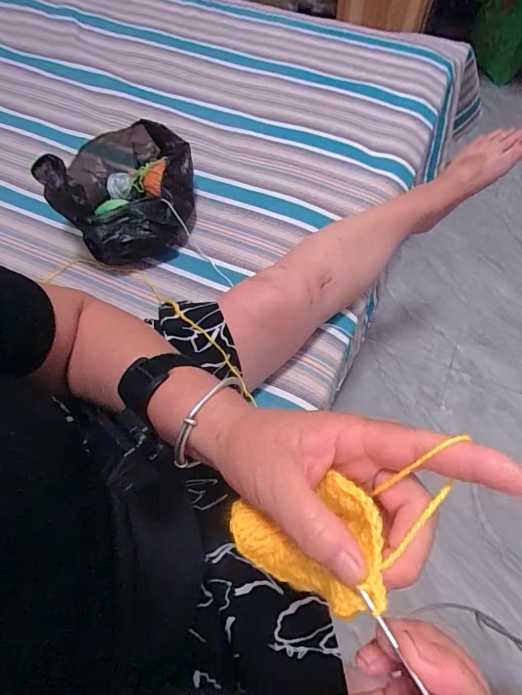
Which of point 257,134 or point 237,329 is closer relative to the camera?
point 237,329

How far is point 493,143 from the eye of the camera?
2.245 feet

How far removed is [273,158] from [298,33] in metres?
0.405

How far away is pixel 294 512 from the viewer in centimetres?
17.5

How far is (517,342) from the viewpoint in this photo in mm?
1166

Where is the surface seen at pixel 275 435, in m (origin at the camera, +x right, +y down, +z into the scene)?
(0.007, 0.044, 0.200)

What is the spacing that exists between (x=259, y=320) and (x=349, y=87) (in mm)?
684

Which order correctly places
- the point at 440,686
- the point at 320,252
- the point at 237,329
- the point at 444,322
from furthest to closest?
the point at 444,322 > the point at 320,252 > the point at 237,329 > the point at 440,686

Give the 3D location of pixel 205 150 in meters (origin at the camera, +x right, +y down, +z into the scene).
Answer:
(-0.112, -0.397, 0.807)

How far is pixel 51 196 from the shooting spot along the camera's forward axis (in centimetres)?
59.2

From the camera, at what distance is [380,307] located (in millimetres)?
1228

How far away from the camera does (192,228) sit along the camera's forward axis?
2.319 ft

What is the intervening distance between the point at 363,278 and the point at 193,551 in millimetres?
429

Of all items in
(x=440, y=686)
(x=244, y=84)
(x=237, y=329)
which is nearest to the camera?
(x=440, y=686)

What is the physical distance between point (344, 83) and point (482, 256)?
2.327 ft

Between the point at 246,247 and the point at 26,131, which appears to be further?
the point at 26,131

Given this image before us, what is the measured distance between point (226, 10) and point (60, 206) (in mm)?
848

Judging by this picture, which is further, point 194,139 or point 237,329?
point 194,139

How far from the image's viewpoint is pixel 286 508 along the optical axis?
0.177 meters

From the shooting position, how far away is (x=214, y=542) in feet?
1.621

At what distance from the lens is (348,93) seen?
83.8cm

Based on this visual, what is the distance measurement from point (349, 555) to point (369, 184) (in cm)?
69.8

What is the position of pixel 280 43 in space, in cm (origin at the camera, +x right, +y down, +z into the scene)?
(4.6, -72.9, 95.9)
